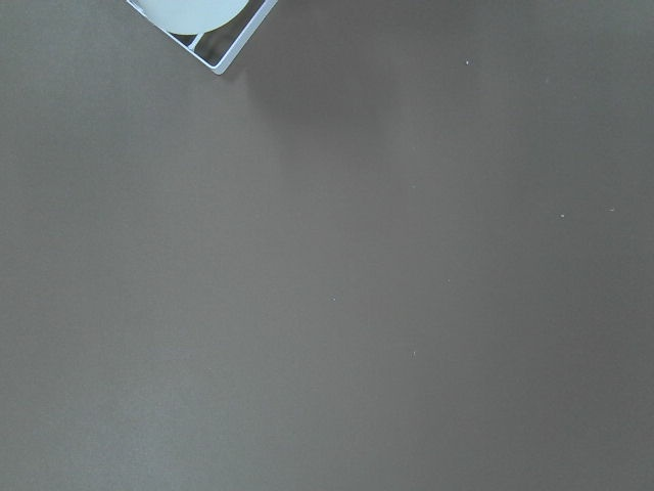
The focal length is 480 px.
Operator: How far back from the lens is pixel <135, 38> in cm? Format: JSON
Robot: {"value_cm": 37.3}
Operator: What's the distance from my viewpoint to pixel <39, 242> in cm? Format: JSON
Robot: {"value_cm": 38.6}
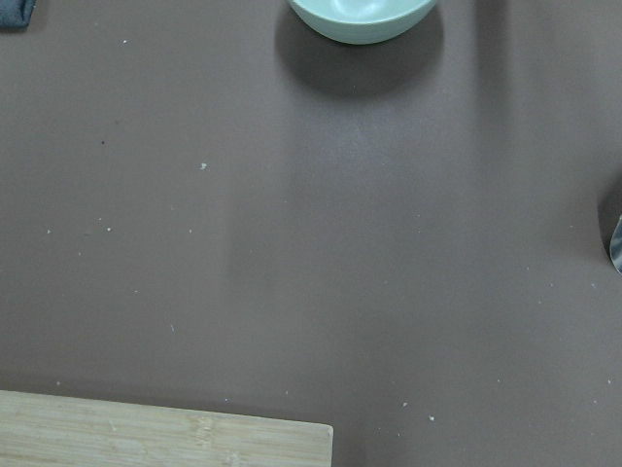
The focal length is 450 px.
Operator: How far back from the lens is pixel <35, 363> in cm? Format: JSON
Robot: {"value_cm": 33.4}
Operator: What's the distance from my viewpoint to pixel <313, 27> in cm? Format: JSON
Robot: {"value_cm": 33.6}
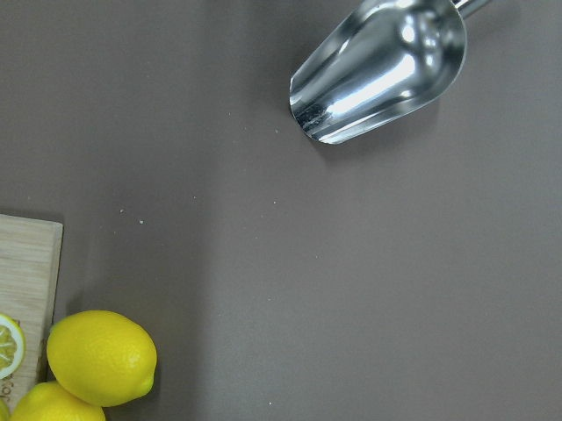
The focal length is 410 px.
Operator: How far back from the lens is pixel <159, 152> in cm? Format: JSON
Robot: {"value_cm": 35.7}
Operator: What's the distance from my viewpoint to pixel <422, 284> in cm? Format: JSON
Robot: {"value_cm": 36.6}
